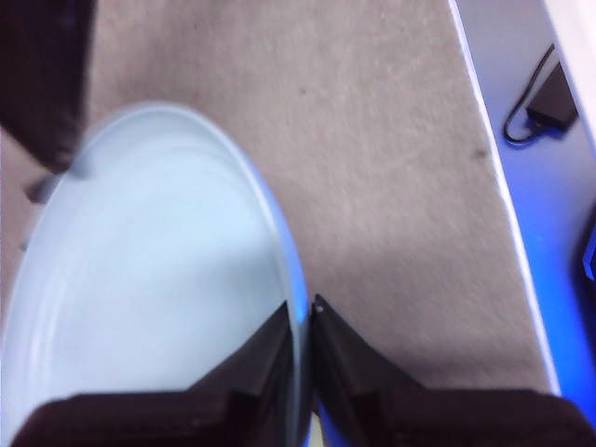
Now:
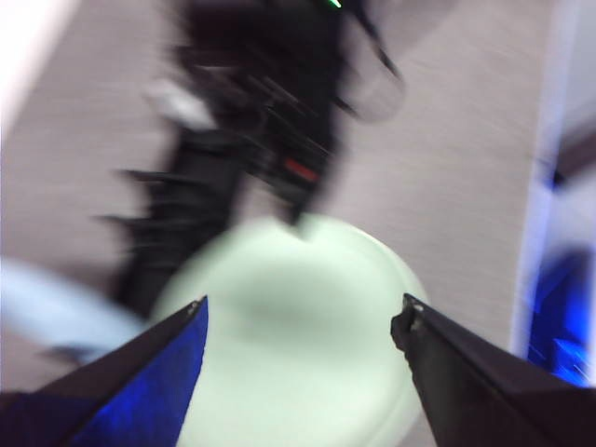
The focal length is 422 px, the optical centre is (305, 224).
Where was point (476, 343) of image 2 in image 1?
on the gripper
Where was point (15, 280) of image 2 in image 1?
out of view
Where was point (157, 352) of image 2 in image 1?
on the gripper
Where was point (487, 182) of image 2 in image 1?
[425, 206]
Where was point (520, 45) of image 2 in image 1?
[401, 18]
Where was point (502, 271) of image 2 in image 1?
[490, 324]
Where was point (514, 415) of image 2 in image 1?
on the gripper
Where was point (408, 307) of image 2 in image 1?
on the gripper
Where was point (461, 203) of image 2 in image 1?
[404, 245]
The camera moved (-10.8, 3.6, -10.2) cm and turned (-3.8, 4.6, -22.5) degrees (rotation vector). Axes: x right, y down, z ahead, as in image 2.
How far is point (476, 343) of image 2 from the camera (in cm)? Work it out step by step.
Match in image 1: it moves with the camera, so can't triangulate
Depth by eye ≈ 9.7 cm
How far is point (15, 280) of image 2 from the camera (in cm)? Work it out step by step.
Match in image 1: out of view, so can't triangulate
Depth by eye ≈ 39.8 cm
